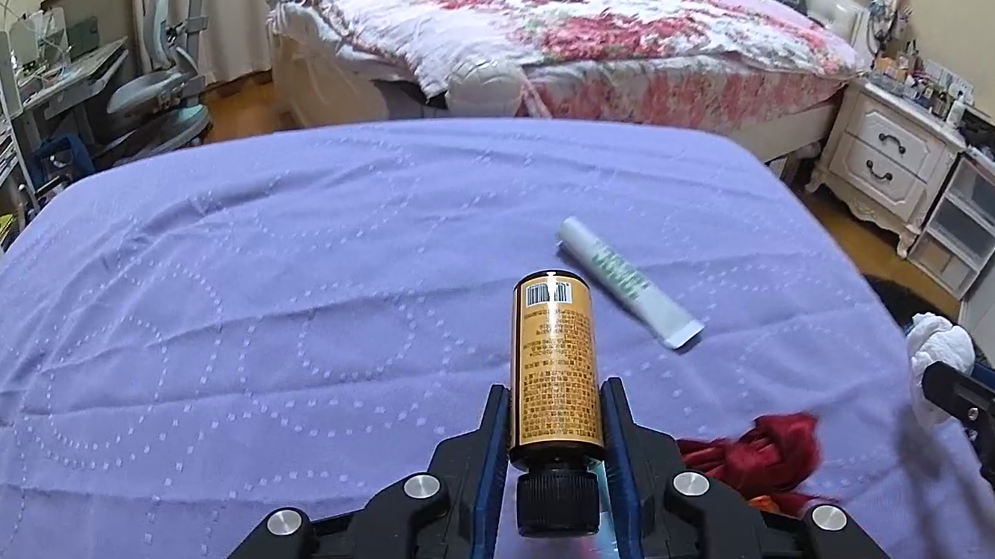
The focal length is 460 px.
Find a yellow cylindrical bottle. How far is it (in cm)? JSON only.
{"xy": [554, 385], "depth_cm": 10.9}
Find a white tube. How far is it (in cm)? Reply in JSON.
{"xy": [675, 327], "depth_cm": 22.0}
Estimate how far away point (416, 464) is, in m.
0.158
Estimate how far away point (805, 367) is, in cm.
21.2
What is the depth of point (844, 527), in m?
0.060
